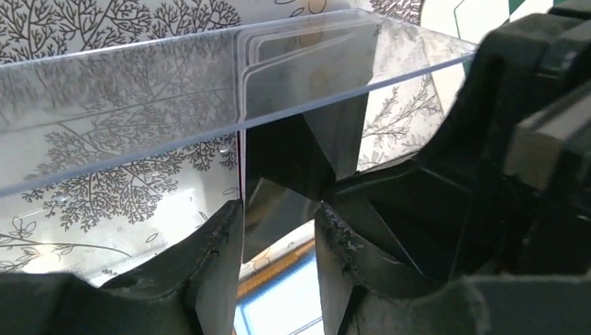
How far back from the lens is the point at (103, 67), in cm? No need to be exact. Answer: Maybe 11 centimeters.
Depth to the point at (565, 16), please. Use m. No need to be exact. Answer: The camera is 0.09 meters from the point at (565, 16).
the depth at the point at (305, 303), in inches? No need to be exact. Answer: Looks like 10 inches.
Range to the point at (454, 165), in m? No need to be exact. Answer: Depth: 0.10 meters.
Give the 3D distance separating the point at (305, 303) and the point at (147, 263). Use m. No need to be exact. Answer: I'd say 0.17 meters.
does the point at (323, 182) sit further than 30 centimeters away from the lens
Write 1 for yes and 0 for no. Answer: 0
